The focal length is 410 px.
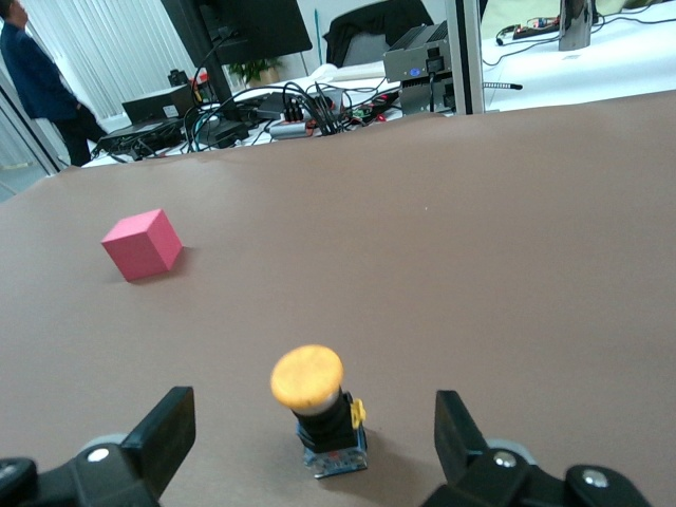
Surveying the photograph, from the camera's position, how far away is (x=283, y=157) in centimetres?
74.0

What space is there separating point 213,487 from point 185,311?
0.675ft

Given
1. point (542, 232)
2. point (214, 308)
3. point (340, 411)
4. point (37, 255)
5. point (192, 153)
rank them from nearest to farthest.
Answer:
point (340, 411), point (542, 232), point (214, 308), point (37, 255), point (192, 153)

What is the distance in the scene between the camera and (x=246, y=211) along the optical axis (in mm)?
585

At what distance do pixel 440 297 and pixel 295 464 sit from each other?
0.167 m

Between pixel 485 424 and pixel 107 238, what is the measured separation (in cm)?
45.2

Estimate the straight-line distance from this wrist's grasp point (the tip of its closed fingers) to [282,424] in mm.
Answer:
124

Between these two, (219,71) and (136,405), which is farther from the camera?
(219,71)

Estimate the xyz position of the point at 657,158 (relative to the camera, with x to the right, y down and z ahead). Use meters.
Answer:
(0.326, -0.102, 0.419)

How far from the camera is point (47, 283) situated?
0.563 meters

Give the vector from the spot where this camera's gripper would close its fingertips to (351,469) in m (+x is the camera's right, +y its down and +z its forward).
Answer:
(0.016, 0.058, 0.068)

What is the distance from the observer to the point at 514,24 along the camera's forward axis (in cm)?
113.6

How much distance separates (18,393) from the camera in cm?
37.8

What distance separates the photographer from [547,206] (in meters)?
0.401

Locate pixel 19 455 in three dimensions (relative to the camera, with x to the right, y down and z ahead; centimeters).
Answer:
(-24.8, 15.3, 31.4)

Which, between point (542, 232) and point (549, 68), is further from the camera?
point (549, 68)

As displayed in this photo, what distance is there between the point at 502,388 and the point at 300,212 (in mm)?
350

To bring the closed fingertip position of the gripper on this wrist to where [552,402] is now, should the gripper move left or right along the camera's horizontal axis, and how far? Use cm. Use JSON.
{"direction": "right", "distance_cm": 13.3}

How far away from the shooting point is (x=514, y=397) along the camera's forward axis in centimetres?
24.5

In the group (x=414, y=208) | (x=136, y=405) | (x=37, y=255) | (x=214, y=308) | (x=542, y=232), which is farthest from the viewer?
(x=37, y=255)

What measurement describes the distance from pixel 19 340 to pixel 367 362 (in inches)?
16.32

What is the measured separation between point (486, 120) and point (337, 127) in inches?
11.67

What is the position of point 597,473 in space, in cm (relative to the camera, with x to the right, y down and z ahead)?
(6.0, 5.1, 9.6)

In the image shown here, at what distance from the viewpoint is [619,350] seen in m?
0.253

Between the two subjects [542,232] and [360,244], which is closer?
[542,232]

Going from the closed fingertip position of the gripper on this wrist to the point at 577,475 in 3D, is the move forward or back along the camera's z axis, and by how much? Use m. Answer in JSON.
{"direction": "back", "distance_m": 0.067}

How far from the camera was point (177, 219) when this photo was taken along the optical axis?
0.632 m
